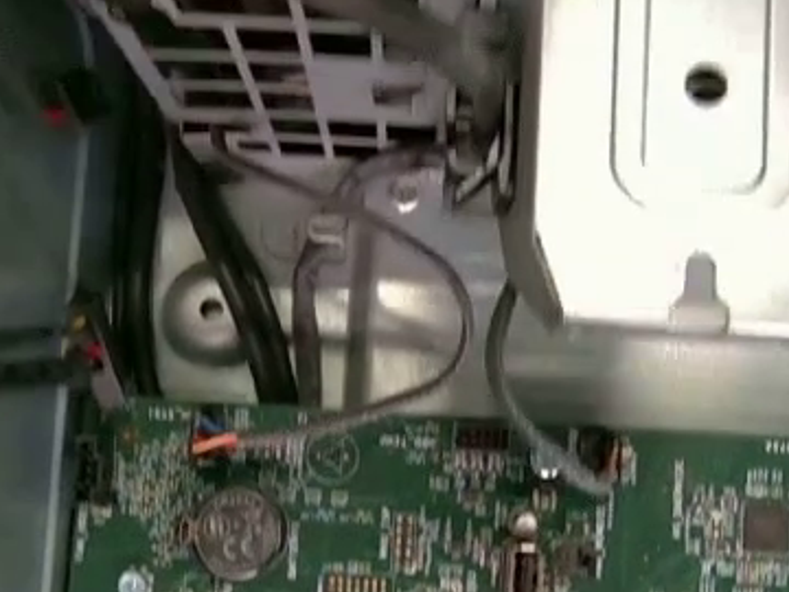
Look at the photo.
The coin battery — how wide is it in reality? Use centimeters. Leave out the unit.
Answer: 2.1
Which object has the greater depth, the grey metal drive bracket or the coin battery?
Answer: coin battery
